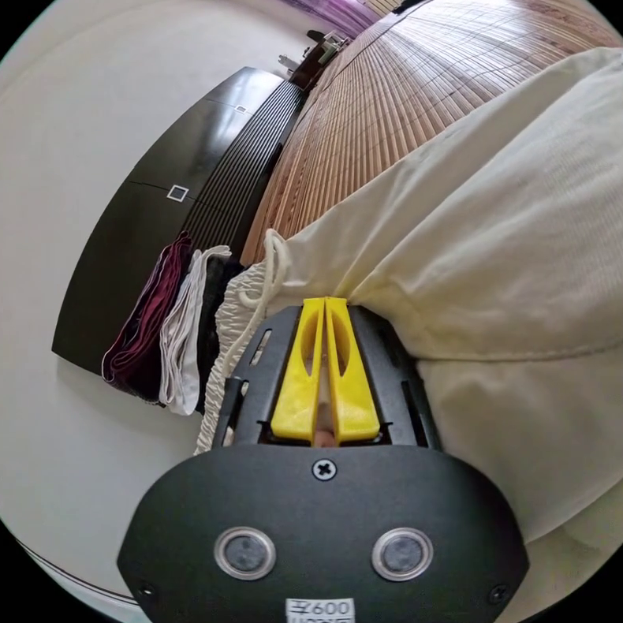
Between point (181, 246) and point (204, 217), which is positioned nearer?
point (181, 246)

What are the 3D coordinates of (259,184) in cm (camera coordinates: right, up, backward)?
(-32.6, 76.4, -120.0)

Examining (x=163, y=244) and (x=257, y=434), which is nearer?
(x=257, y=434)

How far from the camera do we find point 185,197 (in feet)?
3.240

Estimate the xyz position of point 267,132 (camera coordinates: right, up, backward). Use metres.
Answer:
(-0.334, 1.281, -1.286)

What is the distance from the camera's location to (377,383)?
7.4 cm

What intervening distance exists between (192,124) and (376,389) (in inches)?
69.67

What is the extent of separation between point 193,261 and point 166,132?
126.2 cm

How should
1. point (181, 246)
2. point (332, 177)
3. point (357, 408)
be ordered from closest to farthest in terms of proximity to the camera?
point (357, 408), point (332, 177), point (181, 246)

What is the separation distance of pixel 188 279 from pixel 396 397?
528 millimetres

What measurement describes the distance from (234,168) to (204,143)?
0.284 metres

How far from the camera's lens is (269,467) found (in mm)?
48

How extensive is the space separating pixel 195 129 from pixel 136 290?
3.557 ft

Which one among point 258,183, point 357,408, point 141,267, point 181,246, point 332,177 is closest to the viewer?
point 357,408

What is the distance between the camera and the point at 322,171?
0.371 metres

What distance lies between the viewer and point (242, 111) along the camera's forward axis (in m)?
1.213

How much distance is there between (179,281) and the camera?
0.477m

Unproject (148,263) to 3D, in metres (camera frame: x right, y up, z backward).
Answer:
(-0.774, 0.219, -0.884)

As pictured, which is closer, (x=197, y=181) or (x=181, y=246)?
(x=181, y=246)

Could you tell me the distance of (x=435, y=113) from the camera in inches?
6.82

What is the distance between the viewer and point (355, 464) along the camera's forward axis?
0.158 feet

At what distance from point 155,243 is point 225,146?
2.527 feet

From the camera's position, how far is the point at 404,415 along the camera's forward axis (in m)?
0.064
